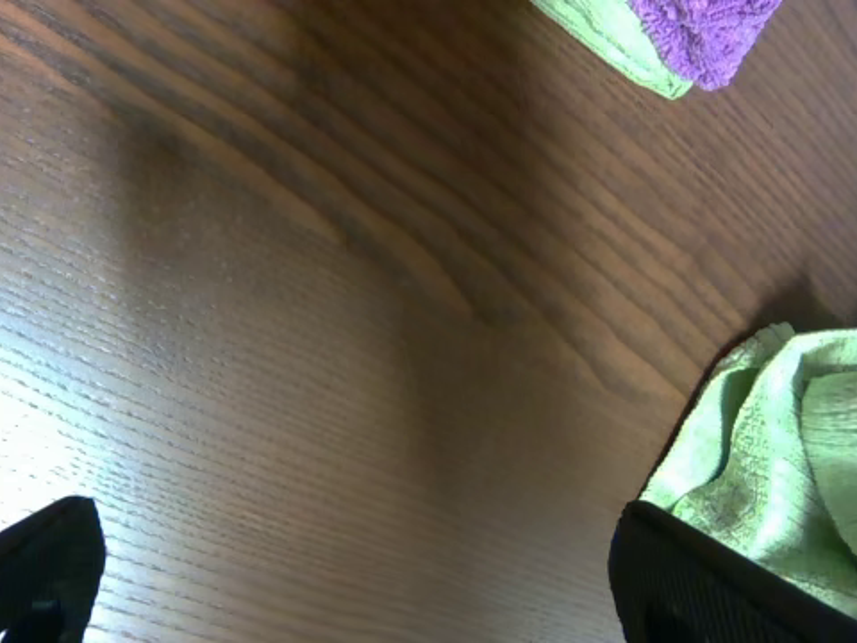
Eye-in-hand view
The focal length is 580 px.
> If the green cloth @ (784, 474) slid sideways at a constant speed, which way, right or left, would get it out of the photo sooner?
Right.
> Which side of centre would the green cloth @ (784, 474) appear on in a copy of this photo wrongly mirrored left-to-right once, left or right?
Left.
